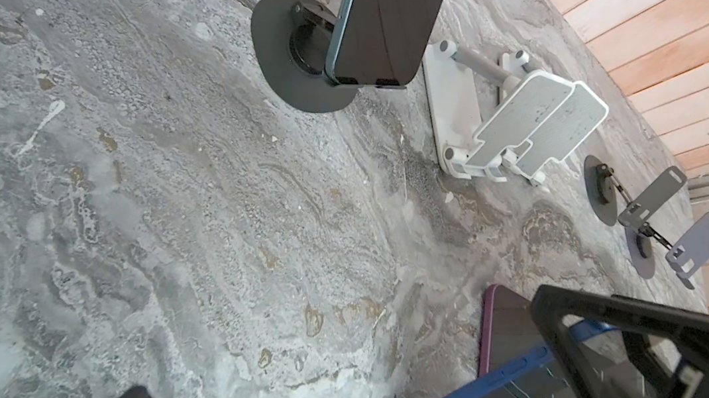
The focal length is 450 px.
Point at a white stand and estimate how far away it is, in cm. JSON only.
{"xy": [517, 130], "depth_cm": 36.0}
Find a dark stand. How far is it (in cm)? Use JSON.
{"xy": [292, 19], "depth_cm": 30.3}
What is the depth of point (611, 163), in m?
0.615
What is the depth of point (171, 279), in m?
0.213
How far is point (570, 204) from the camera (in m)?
0.502
